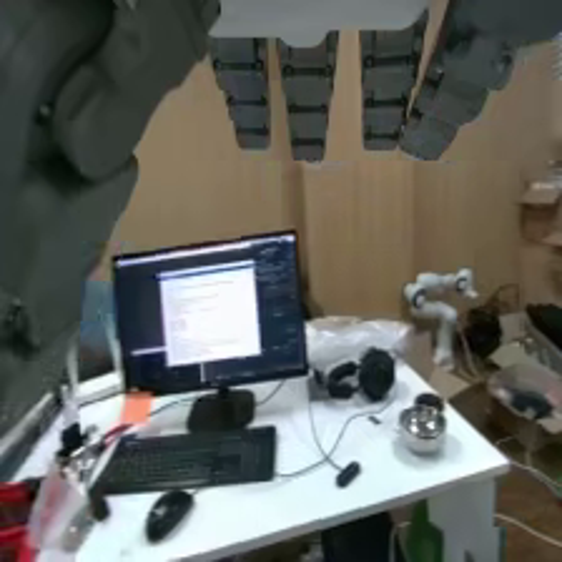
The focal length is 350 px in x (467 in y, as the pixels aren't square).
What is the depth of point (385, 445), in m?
0.869
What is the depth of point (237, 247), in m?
1.017
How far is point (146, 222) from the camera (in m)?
2.678
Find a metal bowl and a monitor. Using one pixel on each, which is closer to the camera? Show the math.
Metal bowl: pixel (422, 427), depth ≈ 83.8 cm
Monitor: pixel (222, 317), depth ≈ 102.1 cm
Comparison: 83.8 < 102.1
Closer to the camera: metal bowl
